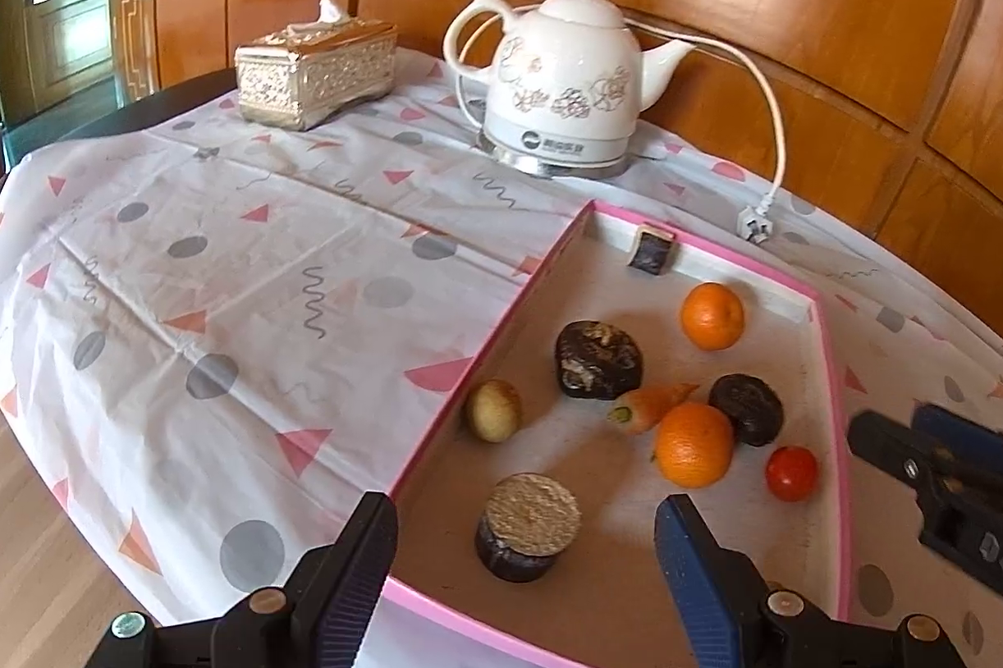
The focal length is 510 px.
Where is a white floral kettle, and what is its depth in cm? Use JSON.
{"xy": [567, 80], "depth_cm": 37.6}
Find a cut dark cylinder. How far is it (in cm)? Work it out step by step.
Position in the image: (530, 516)
Endpoints: (501, 578), (551, 478)
Apparent size = sqrt((551 - 501)**2 + (578 - 478)**2) = 112 px
Actual size ~ 4.2 cm
Distance from the camera = focal length * actual size / apparent size = 510 * 4.2 / 112 = 19.1 cm
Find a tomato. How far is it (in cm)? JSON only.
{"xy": [790, 468], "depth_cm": 21.6}
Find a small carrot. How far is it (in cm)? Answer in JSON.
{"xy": [640, 409], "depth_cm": 22.7}
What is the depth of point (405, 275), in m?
0.31
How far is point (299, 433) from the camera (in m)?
0.21
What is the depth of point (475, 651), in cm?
16.2
